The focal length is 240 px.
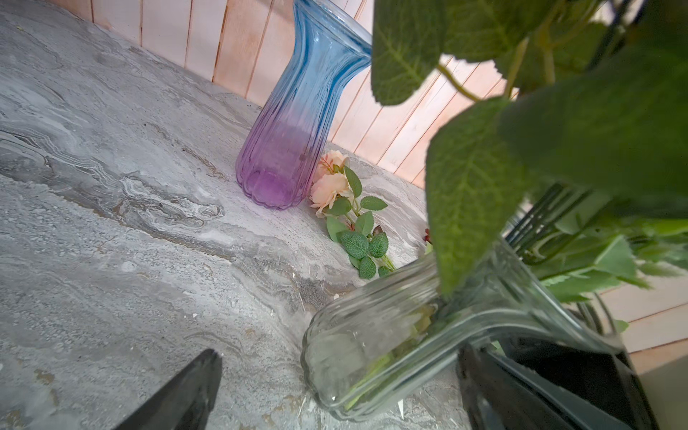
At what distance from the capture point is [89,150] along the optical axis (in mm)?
259

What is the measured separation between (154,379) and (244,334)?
0.07m

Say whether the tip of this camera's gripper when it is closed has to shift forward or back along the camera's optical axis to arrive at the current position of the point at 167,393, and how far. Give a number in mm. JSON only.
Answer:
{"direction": "back", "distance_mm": 24}

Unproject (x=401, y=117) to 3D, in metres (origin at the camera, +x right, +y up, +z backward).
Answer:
(0.158, 0.242, -0.596)

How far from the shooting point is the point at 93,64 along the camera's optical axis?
13.13 inches

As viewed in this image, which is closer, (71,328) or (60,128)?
(71,328)

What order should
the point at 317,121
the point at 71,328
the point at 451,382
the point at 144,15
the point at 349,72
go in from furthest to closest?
the point at 144,15
the point at 451,382
the point at 317,121
the point at 349,72
the point at 71,328

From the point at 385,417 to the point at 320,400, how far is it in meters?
0.08

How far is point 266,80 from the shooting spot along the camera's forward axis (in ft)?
1.65

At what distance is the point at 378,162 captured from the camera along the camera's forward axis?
2.222 feet

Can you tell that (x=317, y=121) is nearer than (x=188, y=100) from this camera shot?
Yes

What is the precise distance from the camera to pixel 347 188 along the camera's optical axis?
0.38 metres

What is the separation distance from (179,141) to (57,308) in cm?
22.5

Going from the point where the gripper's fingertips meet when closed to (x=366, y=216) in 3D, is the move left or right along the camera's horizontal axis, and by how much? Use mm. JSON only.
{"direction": "right", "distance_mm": 48}

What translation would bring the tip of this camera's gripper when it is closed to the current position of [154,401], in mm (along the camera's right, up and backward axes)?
(-51, 4, 27)

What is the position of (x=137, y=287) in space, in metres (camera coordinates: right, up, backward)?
(-0.174, -0.054, -0.209)

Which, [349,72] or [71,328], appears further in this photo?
[349,72]

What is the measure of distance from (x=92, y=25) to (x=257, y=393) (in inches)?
21.93

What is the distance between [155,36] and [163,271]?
17.34 inches

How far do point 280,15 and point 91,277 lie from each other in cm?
47.0

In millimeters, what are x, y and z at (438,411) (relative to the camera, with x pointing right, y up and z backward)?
(124, -216, -294)

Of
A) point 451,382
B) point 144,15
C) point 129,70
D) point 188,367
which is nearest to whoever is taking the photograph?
point 188,367

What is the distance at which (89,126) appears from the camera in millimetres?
275

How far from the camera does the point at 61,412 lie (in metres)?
0.15

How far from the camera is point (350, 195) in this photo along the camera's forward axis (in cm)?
37.6

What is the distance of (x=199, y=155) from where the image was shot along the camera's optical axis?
335mm

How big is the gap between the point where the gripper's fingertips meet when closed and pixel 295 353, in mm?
175
